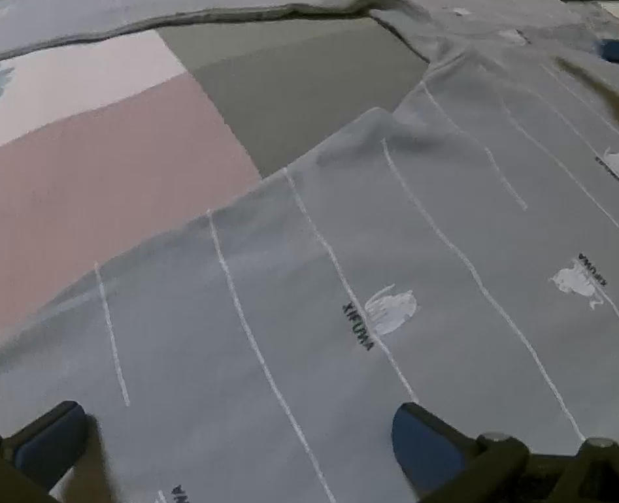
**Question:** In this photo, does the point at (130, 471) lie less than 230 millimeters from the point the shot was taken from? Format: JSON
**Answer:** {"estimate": true}

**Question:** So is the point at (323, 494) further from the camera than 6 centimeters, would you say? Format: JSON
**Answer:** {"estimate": true}

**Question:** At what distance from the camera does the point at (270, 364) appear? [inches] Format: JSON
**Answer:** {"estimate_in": 6.3}

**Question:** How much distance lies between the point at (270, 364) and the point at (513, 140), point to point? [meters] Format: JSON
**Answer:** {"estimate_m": 0.176}

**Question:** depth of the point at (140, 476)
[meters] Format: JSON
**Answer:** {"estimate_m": 0.133}

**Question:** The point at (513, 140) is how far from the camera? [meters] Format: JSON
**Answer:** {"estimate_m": 0.241}

